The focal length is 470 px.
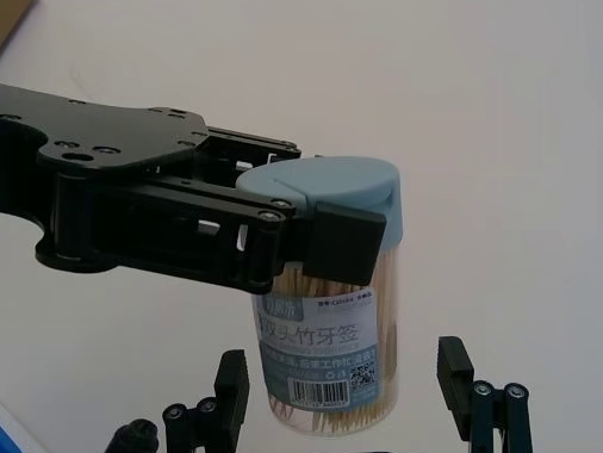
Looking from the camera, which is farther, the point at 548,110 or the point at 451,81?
the point at 451,81

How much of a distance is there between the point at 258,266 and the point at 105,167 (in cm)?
4.5

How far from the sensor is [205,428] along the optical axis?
116 mm

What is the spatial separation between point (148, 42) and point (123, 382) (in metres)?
0.447

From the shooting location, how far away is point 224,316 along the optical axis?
53.8cm

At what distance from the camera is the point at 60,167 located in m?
0.116

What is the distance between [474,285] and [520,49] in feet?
0.821

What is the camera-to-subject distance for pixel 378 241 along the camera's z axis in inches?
5.10

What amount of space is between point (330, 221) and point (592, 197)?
0.399 meters

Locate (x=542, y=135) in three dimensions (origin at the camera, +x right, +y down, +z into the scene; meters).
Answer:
(0.240, -0.091, 0.448)

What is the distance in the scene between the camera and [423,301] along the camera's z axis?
0.465 m

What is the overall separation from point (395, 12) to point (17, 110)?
0.488 m

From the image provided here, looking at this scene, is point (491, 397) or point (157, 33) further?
point (157, 33)

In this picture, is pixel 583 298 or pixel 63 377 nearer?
pixel 583 298

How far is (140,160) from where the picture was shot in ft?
0.418

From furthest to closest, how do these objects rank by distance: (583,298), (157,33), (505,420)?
(157,33) → (583,298) → (505,420)

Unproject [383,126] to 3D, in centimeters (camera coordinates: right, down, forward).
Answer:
(9.1, -11.1, 51.4)

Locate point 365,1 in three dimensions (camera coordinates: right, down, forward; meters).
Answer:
(0.076, -0.267, 0.543)

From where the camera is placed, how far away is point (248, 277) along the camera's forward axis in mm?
124

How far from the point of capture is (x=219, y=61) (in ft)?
1.996

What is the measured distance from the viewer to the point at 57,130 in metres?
0.138

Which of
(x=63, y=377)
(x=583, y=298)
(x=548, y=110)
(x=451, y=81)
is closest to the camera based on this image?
(x=583, y=298)

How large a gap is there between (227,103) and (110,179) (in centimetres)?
49.8
